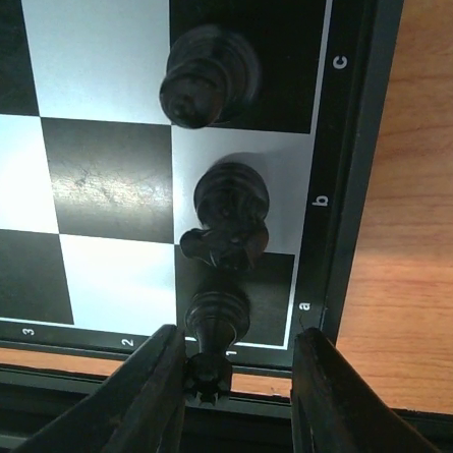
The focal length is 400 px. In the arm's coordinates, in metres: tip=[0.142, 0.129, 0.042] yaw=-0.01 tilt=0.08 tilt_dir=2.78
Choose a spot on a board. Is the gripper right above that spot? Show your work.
Board: pixel (56, 177)
Where the gripper would land: (248, 308)
Error right in the image ≈ -0.048 m
Error up in the image ≈ 0.037 m
Image right, in the arm's axes = (cos(yaw), sin(yaw)) = (cos(-0.01), sin(-0.01)) = (1.000, -0.010)
Image up, in the arm's axes = (-sin(yaw), cos(yaw)) = (0.010, 1.000)
Move = error right × image right + error up × image up = -0.048 × (1.000, -0.010) + 0.037 × (0.010, 1.000) = (-0.048, 0.037) m
New position = tip + move = (0.142, 0.129) + (-0.048, 0.037) = (0.094, 0.166) m
Length of the move = √((-0.048)² + 0.037²) = 0.061 m
Lined up (within 0.02 m)? 0.061 ≥ 0.02, so no
